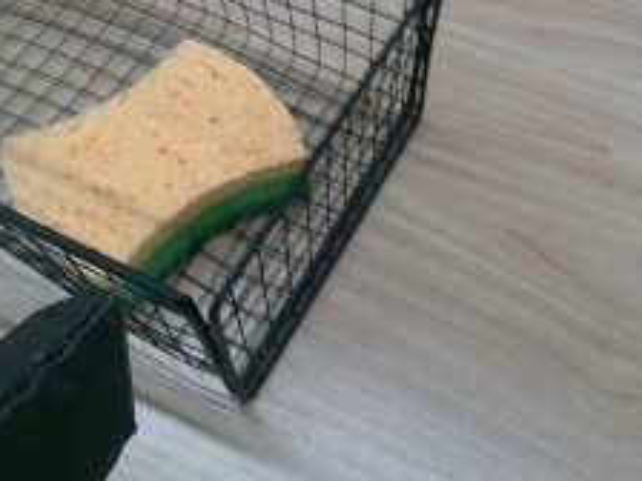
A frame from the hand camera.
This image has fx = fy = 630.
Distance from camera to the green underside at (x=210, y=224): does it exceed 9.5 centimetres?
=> yep
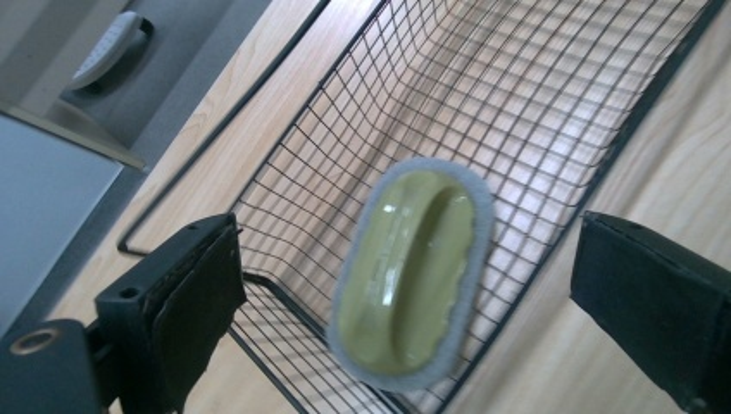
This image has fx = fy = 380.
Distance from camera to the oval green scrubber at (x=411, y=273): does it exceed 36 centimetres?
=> nope
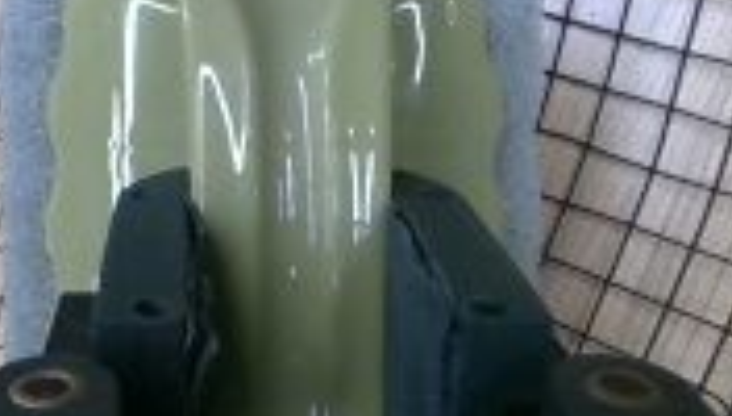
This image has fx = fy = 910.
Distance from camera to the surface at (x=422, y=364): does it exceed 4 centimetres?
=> yep
